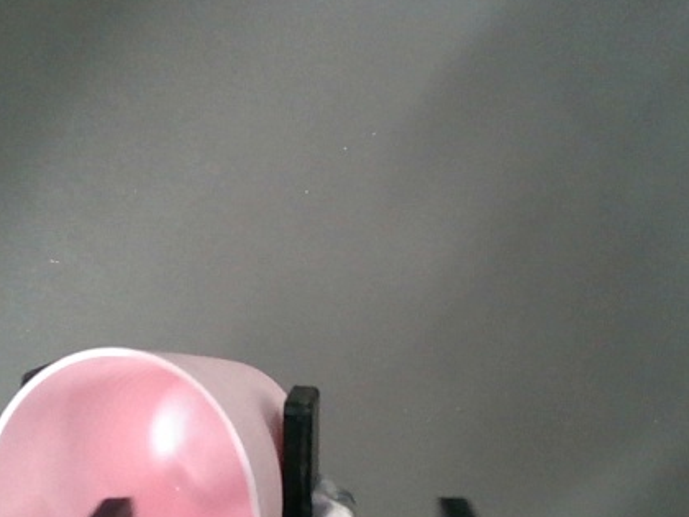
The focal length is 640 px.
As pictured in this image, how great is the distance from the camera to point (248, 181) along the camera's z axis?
474 millimetres

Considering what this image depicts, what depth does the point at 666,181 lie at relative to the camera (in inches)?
18.77

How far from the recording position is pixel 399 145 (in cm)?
46.7

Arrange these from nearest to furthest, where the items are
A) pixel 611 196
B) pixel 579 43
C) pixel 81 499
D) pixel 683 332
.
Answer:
pixel 81 499 < pixel 579 43 < pixel 611 196 < pixel 683 332

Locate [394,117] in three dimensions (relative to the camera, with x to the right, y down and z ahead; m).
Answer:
(0.035, -0.099, 0.460)

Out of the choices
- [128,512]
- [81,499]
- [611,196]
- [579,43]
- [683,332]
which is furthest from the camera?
[683,332]

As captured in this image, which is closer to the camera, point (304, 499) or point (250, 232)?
point (304, 499)

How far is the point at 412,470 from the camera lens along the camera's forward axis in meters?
0.555

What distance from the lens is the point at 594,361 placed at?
52.3 cm

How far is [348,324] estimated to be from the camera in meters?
0.511

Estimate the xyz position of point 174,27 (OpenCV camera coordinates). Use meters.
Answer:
(-0.116, -0.158, 0.440)

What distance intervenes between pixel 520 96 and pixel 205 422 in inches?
13.55

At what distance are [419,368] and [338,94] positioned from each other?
0.227 meters

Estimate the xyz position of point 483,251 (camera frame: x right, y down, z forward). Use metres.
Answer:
(0.105, -0.004, 0.493)

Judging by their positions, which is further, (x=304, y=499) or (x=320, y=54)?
(x=320, y=54)

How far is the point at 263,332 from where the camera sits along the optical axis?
1.682 ft

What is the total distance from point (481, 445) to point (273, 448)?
0.430 metres

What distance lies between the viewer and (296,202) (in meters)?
0.479

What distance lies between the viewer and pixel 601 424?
1.776 ft

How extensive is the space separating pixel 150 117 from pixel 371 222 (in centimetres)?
17.9

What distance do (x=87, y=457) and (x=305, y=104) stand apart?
326mm

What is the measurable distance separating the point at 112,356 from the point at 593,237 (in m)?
0.415
